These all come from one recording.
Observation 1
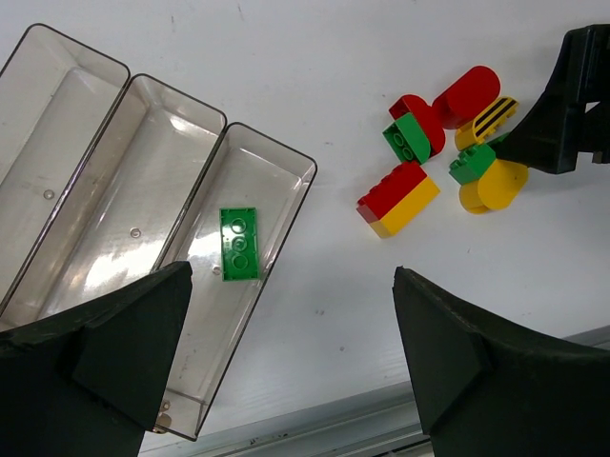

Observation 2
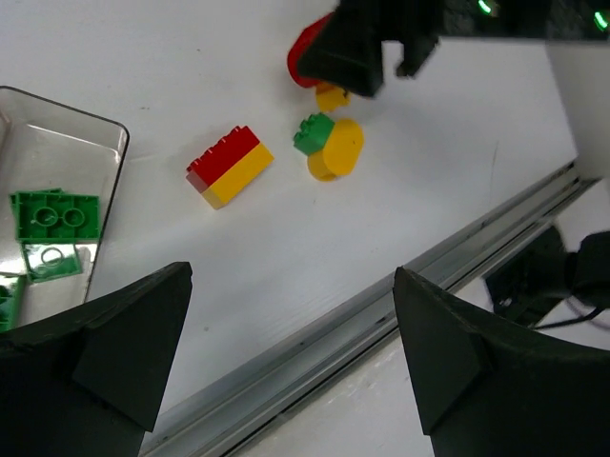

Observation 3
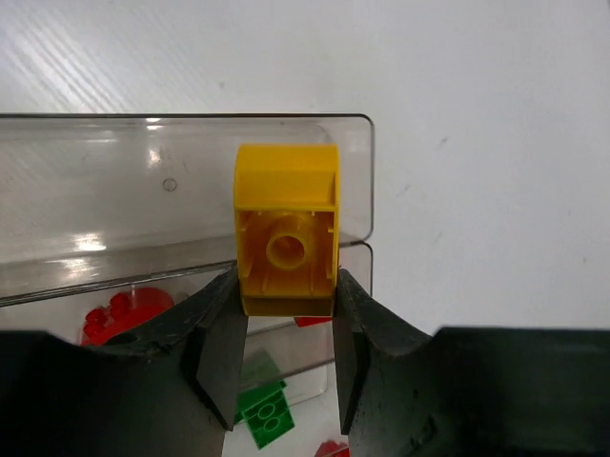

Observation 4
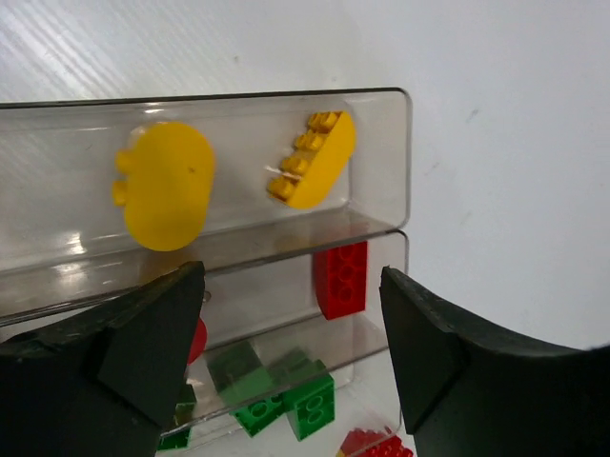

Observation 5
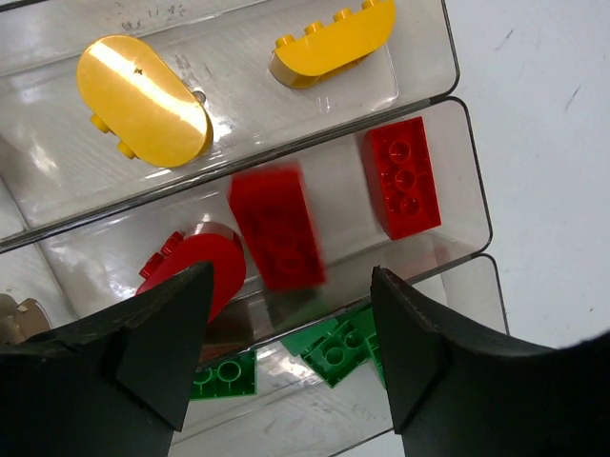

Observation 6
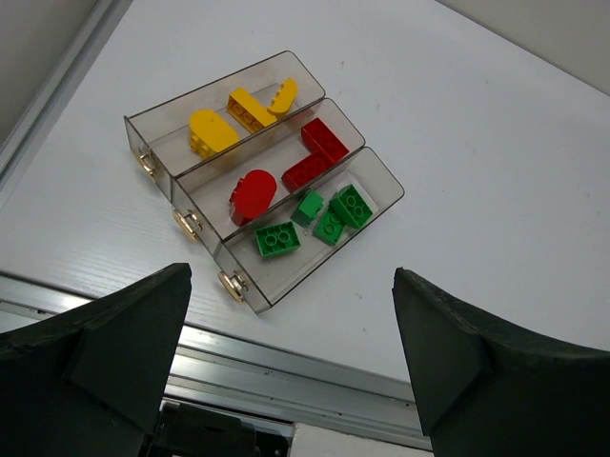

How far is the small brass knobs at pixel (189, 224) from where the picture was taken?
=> 38.1 cm.
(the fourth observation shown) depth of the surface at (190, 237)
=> Roughly 18.8 cm.
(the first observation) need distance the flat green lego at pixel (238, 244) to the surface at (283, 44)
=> Close to 19.9 cm.
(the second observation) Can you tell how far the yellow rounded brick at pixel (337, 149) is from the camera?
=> It's 36.7 cm away.
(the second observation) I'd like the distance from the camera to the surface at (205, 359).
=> I'd say 32.1 cm.
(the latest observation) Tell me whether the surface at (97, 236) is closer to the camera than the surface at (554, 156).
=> yes
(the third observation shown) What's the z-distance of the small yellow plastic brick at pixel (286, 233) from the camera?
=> I'd say 11.8 cm.
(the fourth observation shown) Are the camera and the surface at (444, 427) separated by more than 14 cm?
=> no
